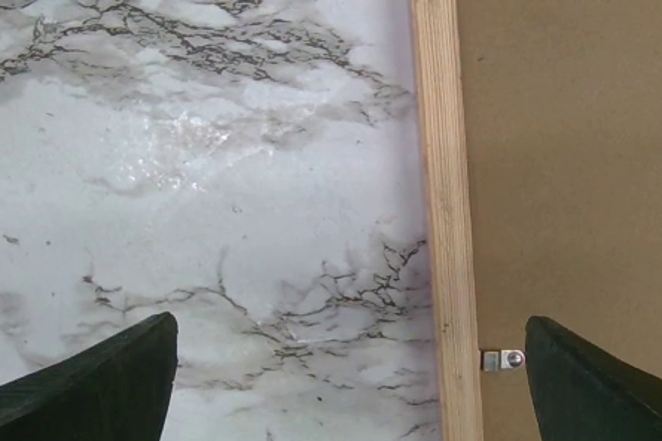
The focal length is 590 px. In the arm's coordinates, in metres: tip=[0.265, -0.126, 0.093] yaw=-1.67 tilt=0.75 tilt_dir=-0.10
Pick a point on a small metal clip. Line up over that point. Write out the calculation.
Small metal clip: at (503, 359)
Spot straight below the gripper: (358, 279)
Offset right in the picture ≈ 0.055 m
Offset up in the picture ≈ -0.030 m
Picture right, in the arm's axes = (cos(yaw), sin(yaw)) = (cos(-1.67), sin(-1.67)) = (-0.099, -0.995)
Picture up, in the arm's axes = (-sin(yaw), cos(yaw)) = (0.995, -0.099)
Move = offset right × picture right + offset up × picture up = 0.055 × (-0.099, -0.995) + (-0.030) × (0.995, -0.099) = (-0.035, -0.052) m
New position = tip + move = (0.265, -0.126) + (-0.035, -0.052) = (0.230, -0.178) m
Length of the move = √((-0.035)² + (-0.052)²) = 0.063 m
Already lined up (within 0.02 m)? 0.063 ≥ 0.02, so no
